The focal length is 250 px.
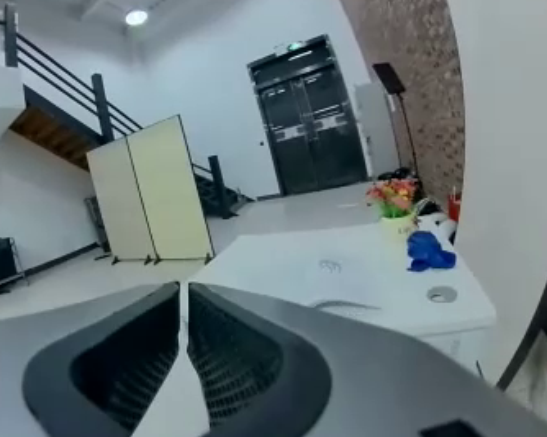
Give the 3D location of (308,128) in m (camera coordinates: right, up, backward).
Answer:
(0.857, 1.966, -5.461)

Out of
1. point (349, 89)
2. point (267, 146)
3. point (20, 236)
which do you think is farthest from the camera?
point (267, 146)

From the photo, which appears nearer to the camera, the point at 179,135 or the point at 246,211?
the point at 179,135

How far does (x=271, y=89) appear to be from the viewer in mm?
5326

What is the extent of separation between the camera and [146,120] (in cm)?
559.8

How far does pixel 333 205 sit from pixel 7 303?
5.094 m

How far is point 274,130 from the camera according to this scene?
5.629 metres

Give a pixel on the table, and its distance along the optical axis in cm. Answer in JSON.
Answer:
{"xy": [348, 285], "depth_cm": 65.9}

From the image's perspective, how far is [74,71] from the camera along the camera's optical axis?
11.300ft

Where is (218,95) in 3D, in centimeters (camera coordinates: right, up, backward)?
(-122.7, 302.7, -550.7)

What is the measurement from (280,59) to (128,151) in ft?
13.745

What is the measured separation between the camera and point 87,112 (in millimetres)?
3595

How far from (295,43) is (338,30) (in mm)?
980

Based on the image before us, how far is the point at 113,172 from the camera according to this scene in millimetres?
2907

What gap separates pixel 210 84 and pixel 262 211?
3484mm

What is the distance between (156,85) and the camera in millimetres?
5655

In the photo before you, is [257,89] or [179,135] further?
[257,89]

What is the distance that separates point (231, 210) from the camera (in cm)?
536.1
